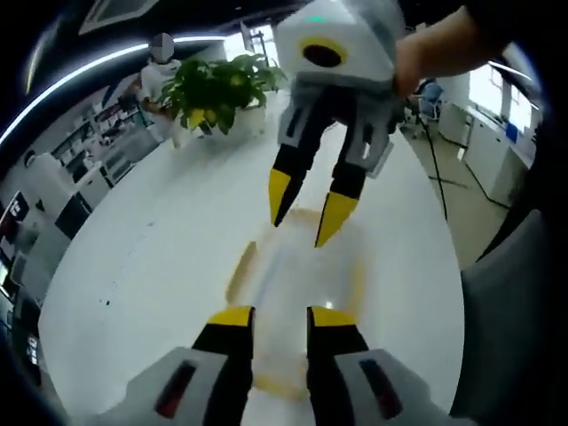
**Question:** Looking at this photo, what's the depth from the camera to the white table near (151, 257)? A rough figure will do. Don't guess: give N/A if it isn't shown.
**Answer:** About 29 cm.

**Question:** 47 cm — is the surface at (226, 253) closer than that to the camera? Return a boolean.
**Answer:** True

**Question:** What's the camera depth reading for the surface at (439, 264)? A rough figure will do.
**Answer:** About 20 cm.

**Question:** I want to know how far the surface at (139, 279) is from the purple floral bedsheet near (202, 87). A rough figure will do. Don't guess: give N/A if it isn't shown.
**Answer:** N/A

